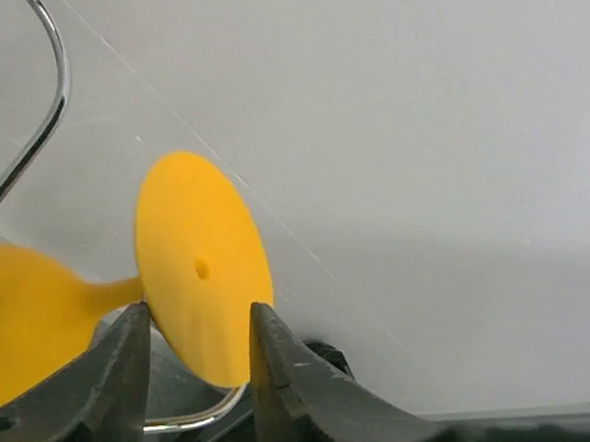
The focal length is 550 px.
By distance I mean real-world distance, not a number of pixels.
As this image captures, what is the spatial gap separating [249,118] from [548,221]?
233 mm

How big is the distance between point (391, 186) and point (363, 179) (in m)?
0.021

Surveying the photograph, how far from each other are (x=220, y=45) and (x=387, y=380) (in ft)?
1.590

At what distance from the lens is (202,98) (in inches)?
13.99

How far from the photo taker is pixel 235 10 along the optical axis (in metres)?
0.307

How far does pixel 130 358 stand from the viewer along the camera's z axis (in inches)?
4.06

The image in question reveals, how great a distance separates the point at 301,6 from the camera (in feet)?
1.003

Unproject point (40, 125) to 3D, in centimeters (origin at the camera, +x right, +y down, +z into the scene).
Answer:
(-18.4, -7.0, 37.7)

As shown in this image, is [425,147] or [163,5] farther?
[425,147]

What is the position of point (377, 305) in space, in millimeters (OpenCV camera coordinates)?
(76, 82, 543)

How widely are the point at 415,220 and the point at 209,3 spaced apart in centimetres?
22.8

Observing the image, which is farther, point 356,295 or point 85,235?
point 356,295

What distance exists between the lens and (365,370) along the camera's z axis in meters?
0.660

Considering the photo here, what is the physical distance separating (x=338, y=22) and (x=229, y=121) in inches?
3.81

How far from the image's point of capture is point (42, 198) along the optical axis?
1.449 feet

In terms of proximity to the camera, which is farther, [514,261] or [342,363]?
[342,363]

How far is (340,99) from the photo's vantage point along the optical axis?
0.353 m

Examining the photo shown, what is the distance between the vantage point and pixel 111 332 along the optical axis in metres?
0.114

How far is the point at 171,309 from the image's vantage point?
0.150 m

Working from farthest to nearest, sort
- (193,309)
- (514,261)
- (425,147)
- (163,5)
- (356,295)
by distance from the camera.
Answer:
(356,295) → (514,261) → (425,147) → (163,5) → (193,309)

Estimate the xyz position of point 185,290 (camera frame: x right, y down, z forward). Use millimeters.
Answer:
(-33, 20, 158)

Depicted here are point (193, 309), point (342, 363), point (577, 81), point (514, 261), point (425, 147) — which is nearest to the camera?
point (193, 309)

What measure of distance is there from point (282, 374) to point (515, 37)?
28.2cm
